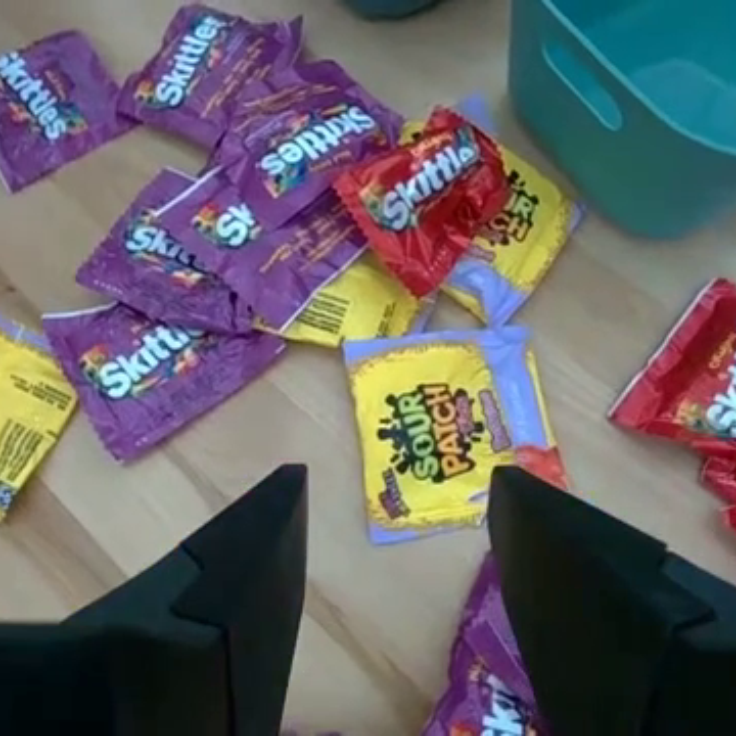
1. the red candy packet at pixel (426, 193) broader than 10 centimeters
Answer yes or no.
no
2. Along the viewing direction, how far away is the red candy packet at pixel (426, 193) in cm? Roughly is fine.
26 centimeters
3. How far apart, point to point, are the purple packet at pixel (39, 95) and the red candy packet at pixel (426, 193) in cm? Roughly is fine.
21 centimeters
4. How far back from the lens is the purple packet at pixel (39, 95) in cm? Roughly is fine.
33 centimeters
